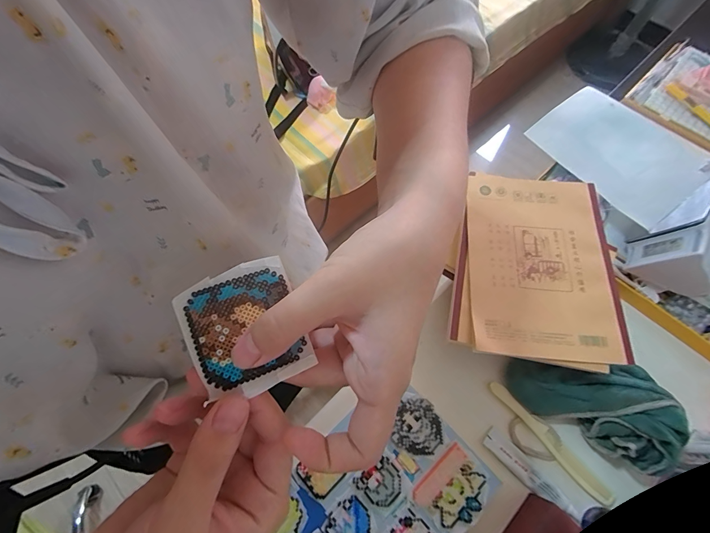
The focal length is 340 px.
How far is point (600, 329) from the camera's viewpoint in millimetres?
418

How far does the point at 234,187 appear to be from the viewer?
210mm

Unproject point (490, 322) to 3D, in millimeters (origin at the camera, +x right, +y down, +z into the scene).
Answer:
(170, 70, 427)

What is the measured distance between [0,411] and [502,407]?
482 millimetres

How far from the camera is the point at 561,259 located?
0.460 metres

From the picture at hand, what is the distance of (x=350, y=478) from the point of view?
405 millimetres

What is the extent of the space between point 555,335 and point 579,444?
0.153 m

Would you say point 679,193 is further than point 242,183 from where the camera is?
Yes

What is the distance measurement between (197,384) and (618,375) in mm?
482

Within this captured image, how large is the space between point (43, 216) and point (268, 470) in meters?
0.164

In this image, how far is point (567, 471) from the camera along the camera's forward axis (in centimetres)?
42.3

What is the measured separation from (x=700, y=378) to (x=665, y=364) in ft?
0.131

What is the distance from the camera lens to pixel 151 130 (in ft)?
0.496

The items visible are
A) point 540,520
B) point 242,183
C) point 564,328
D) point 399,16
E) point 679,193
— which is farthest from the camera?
point 679,193

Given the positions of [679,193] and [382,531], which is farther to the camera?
[679,193]

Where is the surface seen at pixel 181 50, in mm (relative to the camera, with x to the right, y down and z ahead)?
(-79, -98, 155)

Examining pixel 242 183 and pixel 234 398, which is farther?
pixel 242 183

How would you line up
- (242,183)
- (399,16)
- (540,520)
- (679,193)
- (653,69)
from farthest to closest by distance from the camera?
(653,69), (679,193), (540,520), (399,16), (242,183)

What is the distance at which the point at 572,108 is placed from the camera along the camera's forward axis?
567 mm

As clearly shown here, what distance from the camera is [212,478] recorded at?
0.478ft

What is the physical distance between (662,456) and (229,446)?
0.499 meters

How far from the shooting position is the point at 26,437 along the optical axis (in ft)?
0.594

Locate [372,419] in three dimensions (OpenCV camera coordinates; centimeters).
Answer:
(0.8, 6.8, 15.1)
